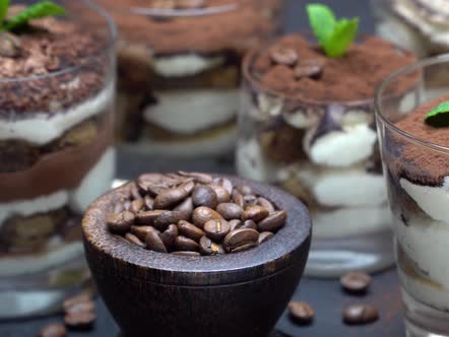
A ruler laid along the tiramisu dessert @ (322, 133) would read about 10.0 centimetres.
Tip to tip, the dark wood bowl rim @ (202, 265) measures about 7.2 centimetres.
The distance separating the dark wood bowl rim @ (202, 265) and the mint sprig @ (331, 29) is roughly 14.6 centimetres.
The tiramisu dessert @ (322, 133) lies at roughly 53.6 centimetres from the camera.
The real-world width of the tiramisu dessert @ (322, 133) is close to 7.0 centimetres.
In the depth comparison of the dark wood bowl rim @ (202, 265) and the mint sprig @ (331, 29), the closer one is the dark wood bowl rim.
